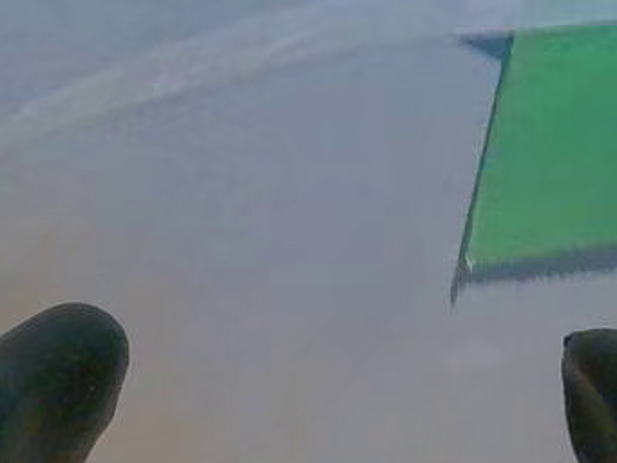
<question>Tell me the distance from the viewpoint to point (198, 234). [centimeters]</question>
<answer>23 centimeters</answer>
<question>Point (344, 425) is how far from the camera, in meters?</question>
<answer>0.32 meters</answer>
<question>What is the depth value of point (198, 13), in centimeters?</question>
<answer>19 centimeters</answer>
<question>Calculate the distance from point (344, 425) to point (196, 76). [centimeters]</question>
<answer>18 centimeters</answer>
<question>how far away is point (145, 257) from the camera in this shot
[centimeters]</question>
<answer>23 centimeters</answer>
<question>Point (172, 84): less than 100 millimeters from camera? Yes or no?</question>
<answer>no</answer>
